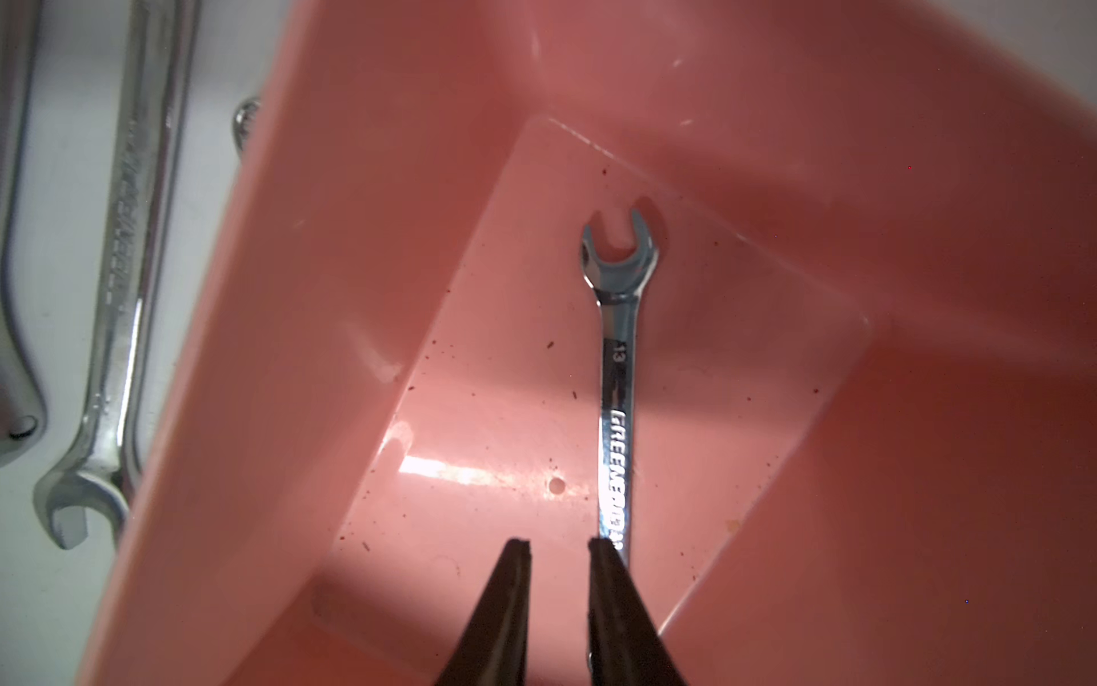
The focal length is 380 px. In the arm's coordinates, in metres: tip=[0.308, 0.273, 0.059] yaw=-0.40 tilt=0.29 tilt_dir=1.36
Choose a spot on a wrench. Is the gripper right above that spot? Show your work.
Wrench: at (619, 279)
Where the gripper would land: (557, 457)
Offset right in the picture ≈ 0.020 m
Offset up in the picture ≈ 0.064 m
Picture right, in the arm's axes = (cos(yaw), sin(yaw)) = (cos(-0.40), sin(-0.40)) = (0.921, -0.389)
Picture up, in the arm's axes = (-sin(yaw), cos(yaw)) = (0.389, 0.921)
Move = offset right · picture right + offset up · picture up = 0.020 · (0.921, -0.389) + 0.064 · (0.389, 0.921) = (0.043, 0.051) m
Goal = tip + move = (0.308, 0.273) + (0.043, 0.051) = (0.351, 0.324) m
Length of the move = √(0.043² + 0.051²) = 0.067 m
Lined up (within 0.02 m)? 0.067 ≥ 0.02, so no
